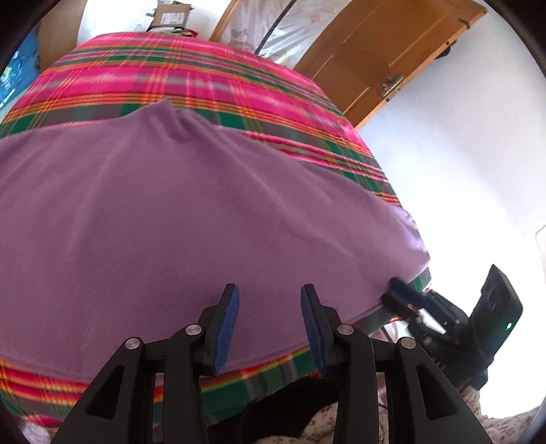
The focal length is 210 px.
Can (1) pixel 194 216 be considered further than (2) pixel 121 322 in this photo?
Yes

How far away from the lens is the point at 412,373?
4.8 centimetres

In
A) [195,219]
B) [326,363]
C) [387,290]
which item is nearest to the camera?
[326,363]

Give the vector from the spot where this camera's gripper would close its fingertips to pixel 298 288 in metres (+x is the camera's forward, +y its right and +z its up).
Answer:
(0.033, 0.021, -0.008)

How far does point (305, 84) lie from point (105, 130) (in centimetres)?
60.7

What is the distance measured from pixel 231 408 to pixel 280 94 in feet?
1.604

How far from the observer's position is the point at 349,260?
0.211 m

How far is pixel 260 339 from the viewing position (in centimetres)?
13.1

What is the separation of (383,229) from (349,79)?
124.1cm

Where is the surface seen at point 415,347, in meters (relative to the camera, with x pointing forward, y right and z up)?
(0.060, 0.056, -0.044)

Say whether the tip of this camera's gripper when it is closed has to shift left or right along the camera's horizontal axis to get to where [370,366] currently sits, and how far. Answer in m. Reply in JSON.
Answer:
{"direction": "right", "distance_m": 0.033}

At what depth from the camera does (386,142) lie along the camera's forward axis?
1098 mm

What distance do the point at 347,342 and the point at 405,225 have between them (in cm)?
37.5

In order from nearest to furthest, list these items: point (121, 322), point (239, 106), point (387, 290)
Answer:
point (121, 322), point (387, 290), point (239, 106)

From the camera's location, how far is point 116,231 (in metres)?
0.107

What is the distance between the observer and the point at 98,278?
0.296 ft

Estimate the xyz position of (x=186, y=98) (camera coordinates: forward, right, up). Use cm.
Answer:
(21.8, -11.3, 17.9)

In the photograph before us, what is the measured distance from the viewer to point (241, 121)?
25.0 cm

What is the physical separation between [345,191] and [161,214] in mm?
218

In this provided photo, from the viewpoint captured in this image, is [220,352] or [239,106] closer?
[220,352]

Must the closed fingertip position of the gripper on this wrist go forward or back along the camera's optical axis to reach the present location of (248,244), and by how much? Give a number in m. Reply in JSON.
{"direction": "forward", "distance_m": 0.026}

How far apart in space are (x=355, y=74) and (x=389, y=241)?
1248 mm

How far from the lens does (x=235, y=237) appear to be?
15.3 centimetres

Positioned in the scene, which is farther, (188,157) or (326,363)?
(188,157)

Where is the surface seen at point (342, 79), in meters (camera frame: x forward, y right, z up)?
(1.040, 0.453, 1.009)

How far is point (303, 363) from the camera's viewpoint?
0.147 m

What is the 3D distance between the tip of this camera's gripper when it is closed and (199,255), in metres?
0.052
